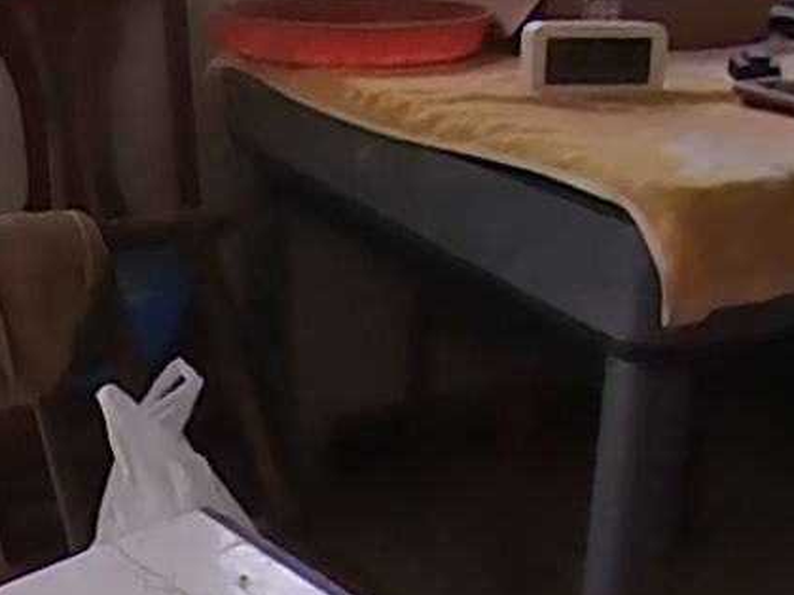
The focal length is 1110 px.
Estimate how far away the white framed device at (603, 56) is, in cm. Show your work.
Endpoints: (520, 55), (667, 55)
Real size ~ 14.7 cm
Apparent size = 667 - 520 = 147 px
Distance = focal length * real size / apparent size = 1110 * 14.7 / 147 = 111.0 cm
